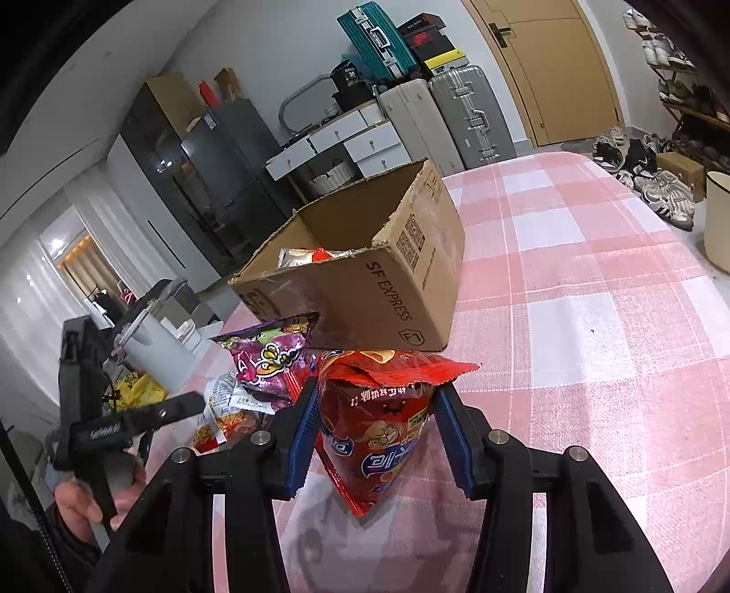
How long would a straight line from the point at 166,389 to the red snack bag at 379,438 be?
about 89.9 cm
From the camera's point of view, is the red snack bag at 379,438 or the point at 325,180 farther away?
the point at 325,180
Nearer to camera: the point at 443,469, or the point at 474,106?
the point at 443,469
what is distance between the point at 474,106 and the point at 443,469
about 187.5 cm
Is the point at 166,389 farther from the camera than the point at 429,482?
yes
